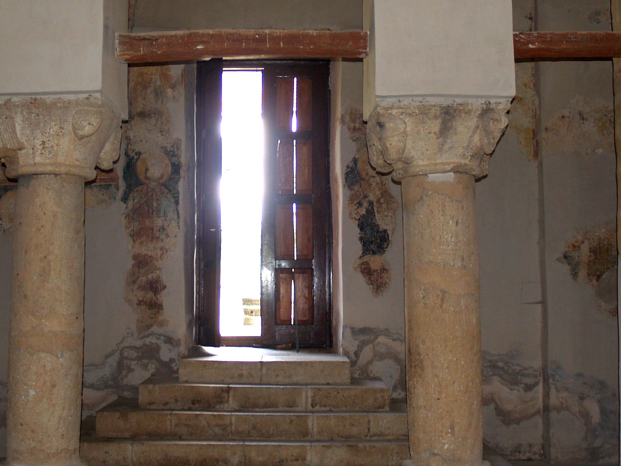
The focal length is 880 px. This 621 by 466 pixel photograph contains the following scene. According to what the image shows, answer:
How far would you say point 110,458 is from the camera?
6.34 m

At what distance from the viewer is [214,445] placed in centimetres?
636

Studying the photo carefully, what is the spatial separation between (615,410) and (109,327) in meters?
4.44

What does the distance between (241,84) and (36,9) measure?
5.96 meters

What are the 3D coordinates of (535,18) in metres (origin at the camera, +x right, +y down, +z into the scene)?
(1.99, -1.91, 7.88)

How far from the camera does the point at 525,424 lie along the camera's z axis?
7.83m

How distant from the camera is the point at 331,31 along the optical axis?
5961mm

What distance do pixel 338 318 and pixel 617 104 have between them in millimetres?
3070

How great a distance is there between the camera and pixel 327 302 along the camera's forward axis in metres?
8.47

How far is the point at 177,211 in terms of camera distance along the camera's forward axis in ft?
25.9

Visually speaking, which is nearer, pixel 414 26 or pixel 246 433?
pixel 414 26

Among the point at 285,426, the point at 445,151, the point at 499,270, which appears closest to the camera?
the point at 445,151

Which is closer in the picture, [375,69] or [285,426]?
[375,69]

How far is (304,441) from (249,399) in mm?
594

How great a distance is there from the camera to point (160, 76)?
26.2ft

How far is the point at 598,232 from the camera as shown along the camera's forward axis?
25.6 feet

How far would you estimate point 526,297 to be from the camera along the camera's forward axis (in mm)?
7855

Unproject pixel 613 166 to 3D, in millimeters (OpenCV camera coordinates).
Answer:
(2650, -589, 7885)

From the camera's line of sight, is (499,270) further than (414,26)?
Yes

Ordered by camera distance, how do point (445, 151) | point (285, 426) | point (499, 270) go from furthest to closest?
1. point (499, 270)
2. point (285, 426)
3. point (445, 151)

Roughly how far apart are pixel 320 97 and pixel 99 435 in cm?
378

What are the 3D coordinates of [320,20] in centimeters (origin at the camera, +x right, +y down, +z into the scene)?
(9, -201, 825)

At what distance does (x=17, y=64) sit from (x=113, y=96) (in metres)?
0.66
